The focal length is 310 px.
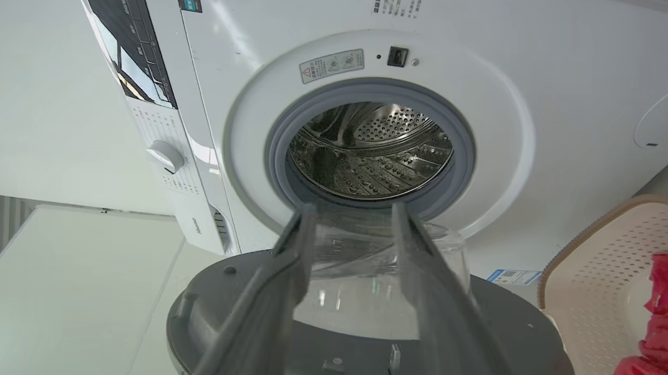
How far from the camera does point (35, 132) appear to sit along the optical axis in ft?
3.996

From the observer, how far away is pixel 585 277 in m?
0.512

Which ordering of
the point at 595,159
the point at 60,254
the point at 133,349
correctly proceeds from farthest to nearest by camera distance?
the point at 60,254
the point at 133,349
the point at 595,159

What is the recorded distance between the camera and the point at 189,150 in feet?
1.613

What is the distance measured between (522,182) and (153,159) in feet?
1.956

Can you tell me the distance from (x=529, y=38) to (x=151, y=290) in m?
1.168

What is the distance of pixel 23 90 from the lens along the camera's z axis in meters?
1.090

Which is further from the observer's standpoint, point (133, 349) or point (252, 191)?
point (133, 349)

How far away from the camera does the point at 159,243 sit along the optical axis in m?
1.161

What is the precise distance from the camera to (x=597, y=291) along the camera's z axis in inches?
20.30

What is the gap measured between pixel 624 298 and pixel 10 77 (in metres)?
1.825

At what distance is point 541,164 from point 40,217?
1654 millimetres

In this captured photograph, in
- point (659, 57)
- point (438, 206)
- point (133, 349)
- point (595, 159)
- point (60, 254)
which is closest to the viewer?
point (659, 57)

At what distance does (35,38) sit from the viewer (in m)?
0.962

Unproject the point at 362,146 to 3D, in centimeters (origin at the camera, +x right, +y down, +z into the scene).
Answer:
(8.6, -12.7, 94.8)

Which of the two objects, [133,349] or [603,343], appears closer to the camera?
[603,343]

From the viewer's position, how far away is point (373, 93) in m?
0.406

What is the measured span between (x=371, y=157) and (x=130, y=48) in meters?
0.661

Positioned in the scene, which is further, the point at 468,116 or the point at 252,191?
the point at 252,191

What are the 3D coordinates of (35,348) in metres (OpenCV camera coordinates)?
(-0.844, 0.455, 0.853)

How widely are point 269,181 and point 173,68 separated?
228 millimetres

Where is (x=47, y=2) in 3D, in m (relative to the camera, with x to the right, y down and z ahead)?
(-0.816, -0.528, 0.883)

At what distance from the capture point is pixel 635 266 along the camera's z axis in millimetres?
474
